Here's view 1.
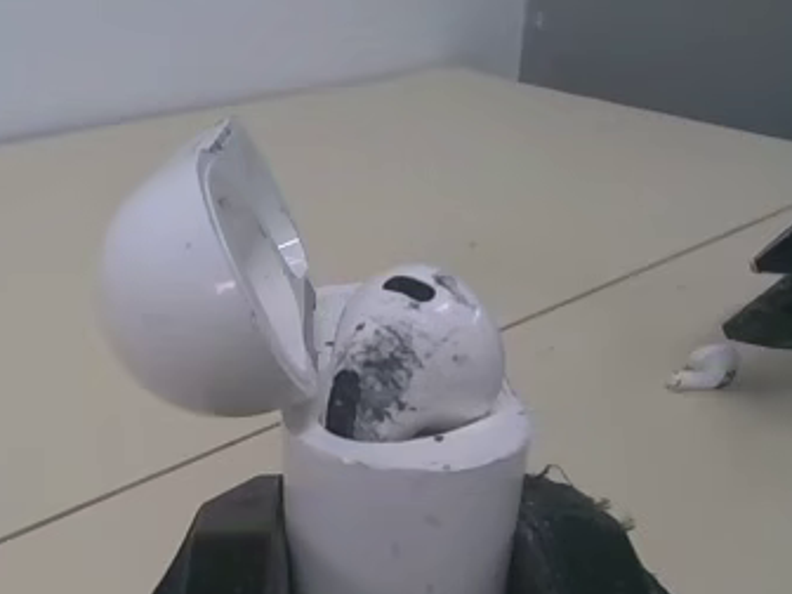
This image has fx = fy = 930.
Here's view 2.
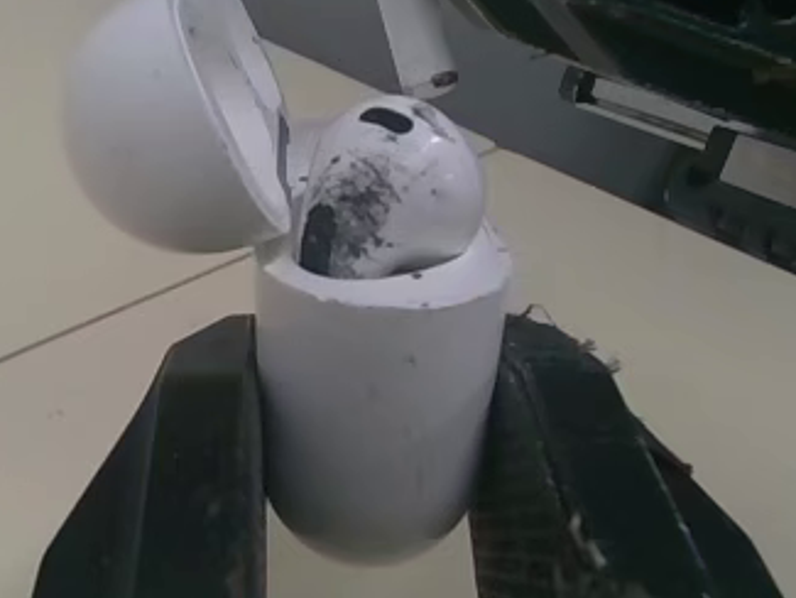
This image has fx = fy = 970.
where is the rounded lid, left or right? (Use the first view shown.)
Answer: left
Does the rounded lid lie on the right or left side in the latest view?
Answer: left
